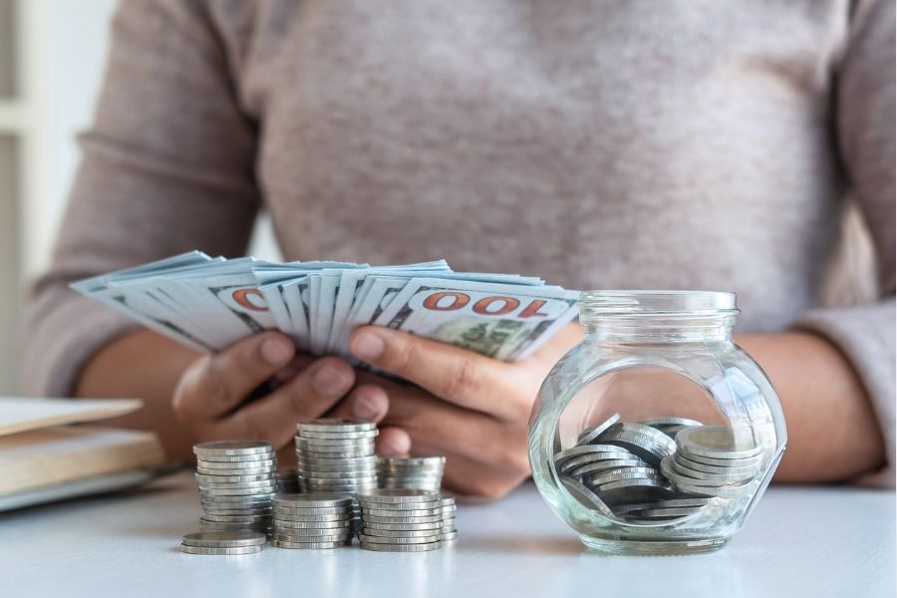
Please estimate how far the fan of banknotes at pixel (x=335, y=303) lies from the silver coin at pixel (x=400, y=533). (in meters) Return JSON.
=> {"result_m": 0.092}
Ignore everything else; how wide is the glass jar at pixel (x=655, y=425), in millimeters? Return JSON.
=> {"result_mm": 82}
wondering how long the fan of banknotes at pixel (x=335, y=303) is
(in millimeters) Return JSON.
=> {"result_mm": 184}
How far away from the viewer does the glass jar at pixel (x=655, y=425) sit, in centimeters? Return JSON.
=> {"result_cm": 51.1}
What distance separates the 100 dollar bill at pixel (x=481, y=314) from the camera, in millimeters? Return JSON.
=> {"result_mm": 577}
